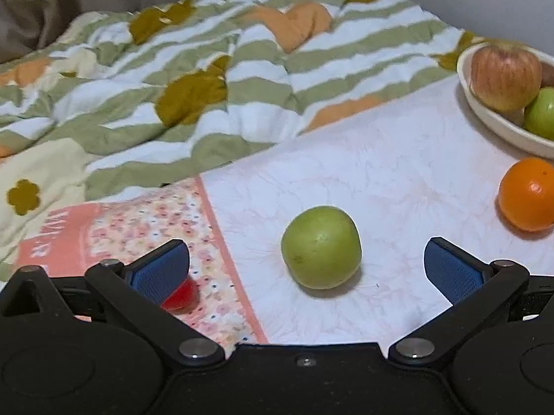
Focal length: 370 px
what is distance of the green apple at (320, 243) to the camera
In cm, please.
21 centimetres
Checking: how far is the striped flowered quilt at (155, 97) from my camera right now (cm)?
70 centimetres
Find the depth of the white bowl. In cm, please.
29 centimetres
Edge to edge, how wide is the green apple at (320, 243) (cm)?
5 centimetres
